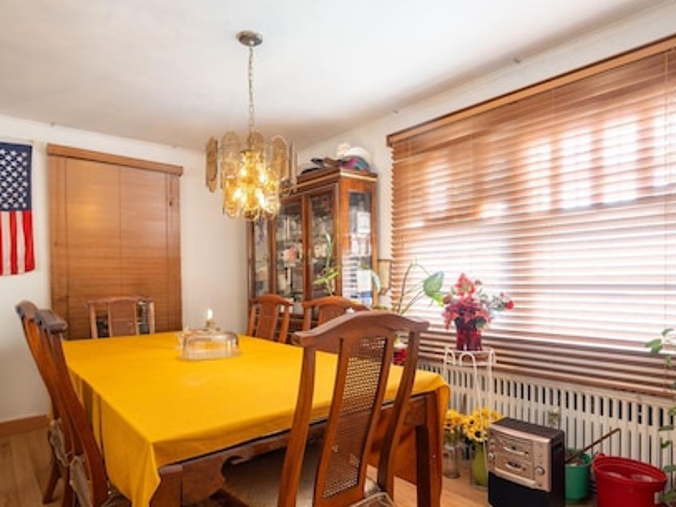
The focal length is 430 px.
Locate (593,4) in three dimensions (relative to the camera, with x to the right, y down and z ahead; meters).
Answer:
(1.23, -1.20, 2.24)

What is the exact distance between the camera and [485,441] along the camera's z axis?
2.45 m

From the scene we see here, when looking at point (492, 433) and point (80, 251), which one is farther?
point (80, 251)

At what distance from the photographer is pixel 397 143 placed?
350 cm

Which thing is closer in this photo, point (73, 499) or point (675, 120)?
point (73, 499)

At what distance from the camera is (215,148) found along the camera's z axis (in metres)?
2.27

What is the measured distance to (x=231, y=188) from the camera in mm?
2366

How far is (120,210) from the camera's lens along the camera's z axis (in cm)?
381

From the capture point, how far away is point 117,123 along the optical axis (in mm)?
3565

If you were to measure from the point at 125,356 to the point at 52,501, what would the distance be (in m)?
0.92

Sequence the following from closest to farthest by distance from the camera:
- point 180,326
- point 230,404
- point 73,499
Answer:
point 230,404
point 73,499
point 180,326

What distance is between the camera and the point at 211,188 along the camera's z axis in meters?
2.28

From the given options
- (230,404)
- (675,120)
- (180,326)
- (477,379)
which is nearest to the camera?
(230,404)

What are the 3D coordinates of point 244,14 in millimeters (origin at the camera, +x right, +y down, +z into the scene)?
(-465, -1161, 2150)

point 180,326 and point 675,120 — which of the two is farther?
point 180,326

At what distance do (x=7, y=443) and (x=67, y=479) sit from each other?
200 centimetres

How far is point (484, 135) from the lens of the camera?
2.94 m

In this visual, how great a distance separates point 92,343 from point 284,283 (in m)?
1.89

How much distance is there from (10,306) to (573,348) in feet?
13.2

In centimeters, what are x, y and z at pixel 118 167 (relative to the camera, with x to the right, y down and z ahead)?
(-199, -77, 382)

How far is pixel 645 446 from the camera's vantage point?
221 centimetres

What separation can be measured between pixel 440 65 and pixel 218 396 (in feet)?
7.83

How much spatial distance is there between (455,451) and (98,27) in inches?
122
